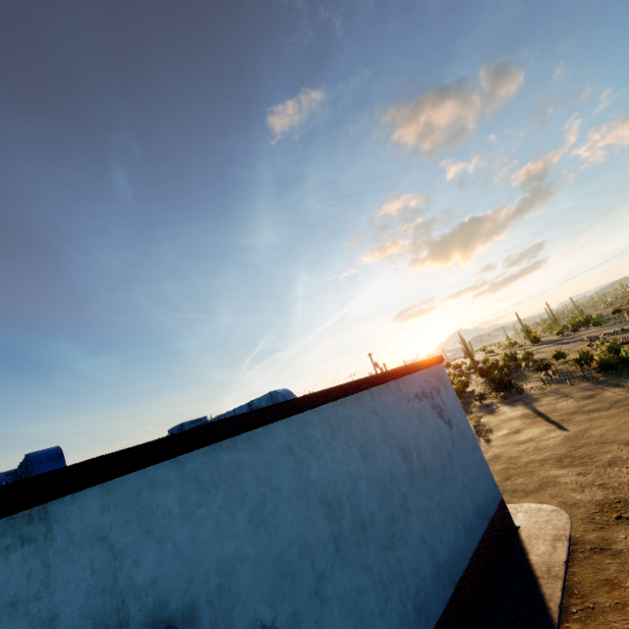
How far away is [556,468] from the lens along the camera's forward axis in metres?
11.4

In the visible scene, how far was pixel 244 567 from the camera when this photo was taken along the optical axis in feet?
12.4

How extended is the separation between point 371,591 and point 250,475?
2.72 metres

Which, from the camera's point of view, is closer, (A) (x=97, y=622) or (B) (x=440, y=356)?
(A) (x=97, y=622)

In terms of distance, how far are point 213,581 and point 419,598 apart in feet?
12.9

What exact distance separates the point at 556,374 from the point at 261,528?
3393 cm

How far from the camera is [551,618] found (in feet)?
18.5

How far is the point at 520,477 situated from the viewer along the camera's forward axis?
11.8 m

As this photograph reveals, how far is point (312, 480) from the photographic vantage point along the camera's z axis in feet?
16.2

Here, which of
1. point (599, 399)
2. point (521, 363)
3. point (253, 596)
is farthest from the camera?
point (521, 363)

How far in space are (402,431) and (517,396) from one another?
25.4m

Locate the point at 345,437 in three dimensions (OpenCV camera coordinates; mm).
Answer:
(571, 2277, 5805)

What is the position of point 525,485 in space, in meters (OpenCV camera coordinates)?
(7.37, 5.96, 10.99)

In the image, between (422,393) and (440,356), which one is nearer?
(422,393)

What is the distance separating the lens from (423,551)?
5.90 m

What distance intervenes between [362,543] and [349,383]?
265cm

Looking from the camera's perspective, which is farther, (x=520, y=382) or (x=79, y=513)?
(x=520, y=382)

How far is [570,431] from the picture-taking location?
14523mm

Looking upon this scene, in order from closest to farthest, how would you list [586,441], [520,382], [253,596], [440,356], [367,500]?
[253,596] → [367,500] → [440,356] → [586,441] → [520,382]

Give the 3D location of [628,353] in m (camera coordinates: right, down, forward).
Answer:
(22.61, 2.79, 22.64)

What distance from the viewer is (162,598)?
124 inches

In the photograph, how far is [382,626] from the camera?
4.68 m

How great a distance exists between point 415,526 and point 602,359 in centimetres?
2643
